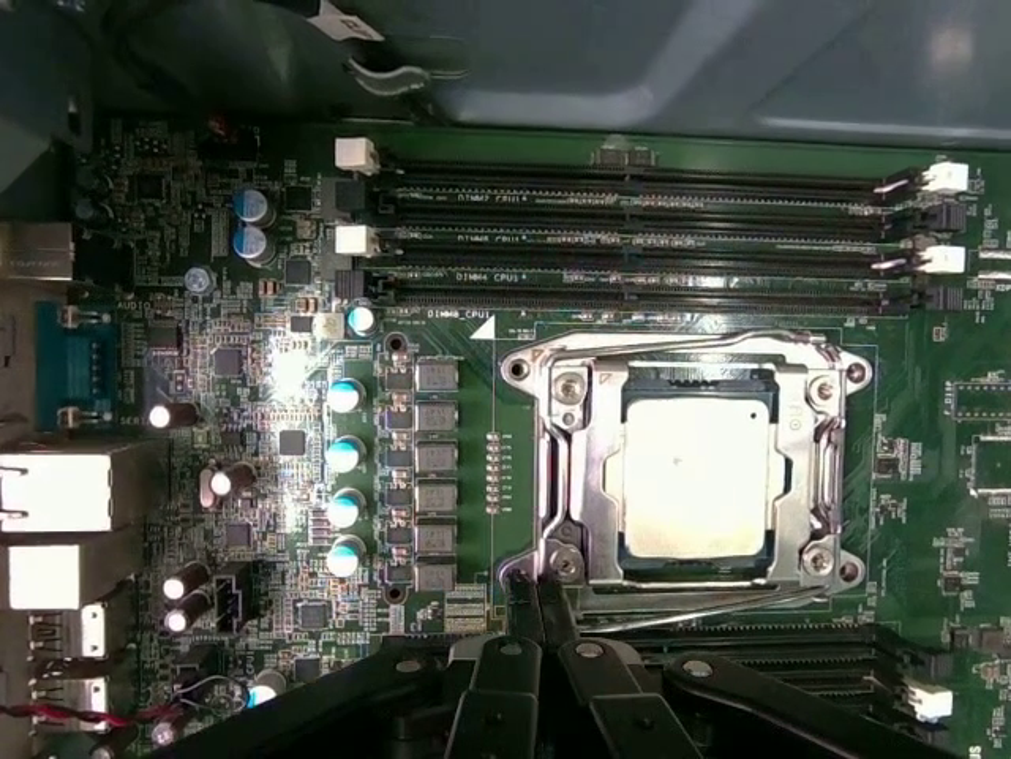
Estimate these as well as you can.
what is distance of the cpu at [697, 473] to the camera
That's 16.6 cm.
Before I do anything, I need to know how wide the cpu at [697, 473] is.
It's about 4.0 cm across.
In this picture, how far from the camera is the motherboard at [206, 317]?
16.3 cm or so.
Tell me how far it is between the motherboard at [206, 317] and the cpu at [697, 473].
~13.6 cm
